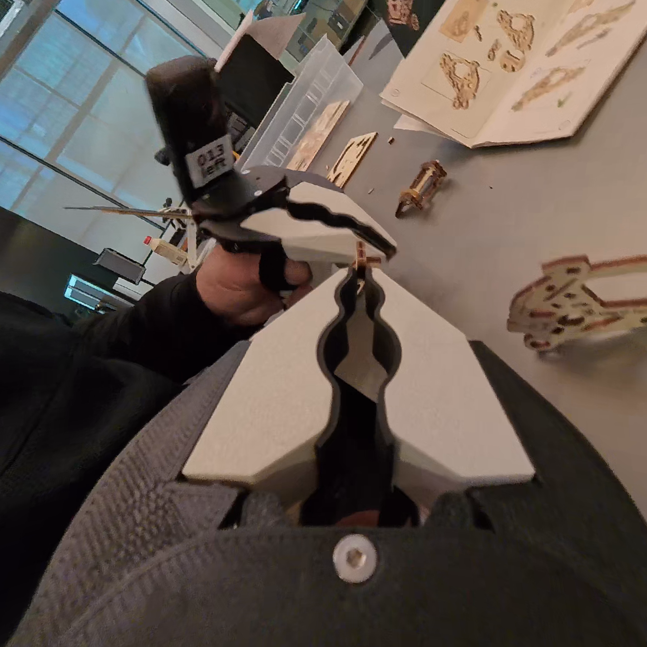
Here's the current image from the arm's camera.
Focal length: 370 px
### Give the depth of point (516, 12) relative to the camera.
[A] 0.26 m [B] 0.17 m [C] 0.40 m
[A]

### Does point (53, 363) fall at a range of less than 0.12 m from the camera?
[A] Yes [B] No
[B]

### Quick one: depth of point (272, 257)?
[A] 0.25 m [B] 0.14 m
[A]

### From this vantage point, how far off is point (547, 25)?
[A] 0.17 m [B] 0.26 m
[B]

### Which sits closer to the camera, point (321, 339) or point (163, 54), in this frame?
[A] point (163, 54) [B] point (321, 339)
[B]

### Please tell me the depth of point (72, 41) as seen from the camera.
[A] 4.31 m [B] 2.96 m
[A]

